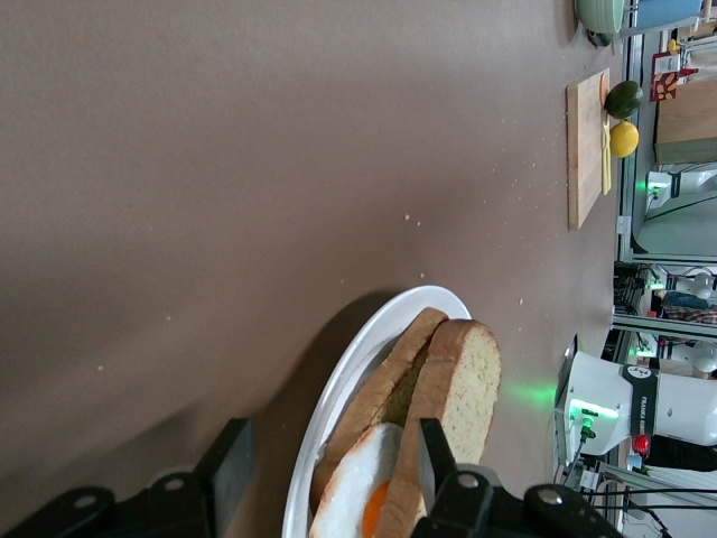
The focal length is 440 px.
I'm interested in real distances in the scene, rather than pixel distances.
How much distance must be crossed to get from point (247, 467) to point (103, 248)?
0.299 feet

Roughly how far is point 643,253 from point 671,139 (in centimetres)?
102.3

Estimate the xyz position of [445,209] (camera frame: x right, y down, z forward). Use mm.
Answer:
(69, -53, 357)

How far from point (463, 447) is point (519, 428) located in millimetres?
378

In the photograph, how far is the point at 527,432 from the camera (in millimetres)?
635

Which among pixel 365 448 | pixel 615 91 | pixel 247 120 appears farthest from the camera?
pixel 615 91

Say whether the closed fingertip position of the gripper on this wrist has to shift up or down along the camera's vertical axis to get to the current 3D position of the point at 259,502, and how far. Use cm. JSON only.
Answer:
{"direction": "down", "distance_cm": 4.9}

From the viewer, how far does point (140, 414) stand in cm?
16.1

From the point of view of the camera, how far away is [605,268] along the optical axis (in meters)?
1.224

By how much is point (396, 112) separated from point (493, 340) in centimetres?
16.8

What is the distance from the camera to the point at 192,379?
0.584 ft

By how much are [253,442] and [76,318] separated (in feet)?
0.328

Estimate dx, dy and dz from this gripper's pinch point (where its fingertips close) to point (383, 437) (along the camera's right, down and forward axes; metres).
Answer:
(0.022, 0.029, 0.076)

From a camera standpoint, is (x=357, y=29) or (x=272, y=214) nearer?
(x=272, y=214)

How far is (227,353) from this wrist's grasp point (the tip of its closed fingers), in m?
0.062

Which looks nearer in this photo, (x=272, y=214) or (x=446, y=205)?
(x=272, y=214)

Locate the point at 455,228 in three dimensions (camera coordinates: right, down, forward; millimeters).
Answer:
(81, -40, 376)

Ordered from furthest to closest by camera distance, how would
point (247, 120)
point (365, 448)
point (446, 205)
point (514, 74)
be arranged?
point (514, 74)
point (446, 205)
point (365, 448)
point (247, 120)

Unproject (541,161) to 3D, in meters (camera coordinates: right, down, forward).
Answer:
(0.246, -0.153, 0.591)

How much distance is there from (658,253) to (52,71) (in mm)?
2334

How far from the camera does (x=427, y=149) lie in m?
0.327

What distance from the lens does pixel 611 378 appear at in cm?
79.8

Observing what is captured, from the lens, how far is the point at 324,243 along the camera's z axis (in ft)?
0.784

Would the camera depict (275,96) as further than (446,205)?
No

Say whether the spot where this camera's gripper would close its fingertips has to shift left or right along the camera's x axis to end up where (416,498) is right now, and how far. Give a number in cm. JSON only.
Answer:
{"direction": "right", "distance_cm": 3.7}

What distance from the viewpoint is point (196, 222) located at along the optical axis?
17.5 centimetres

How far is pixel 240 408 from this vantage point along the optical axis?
0.198m
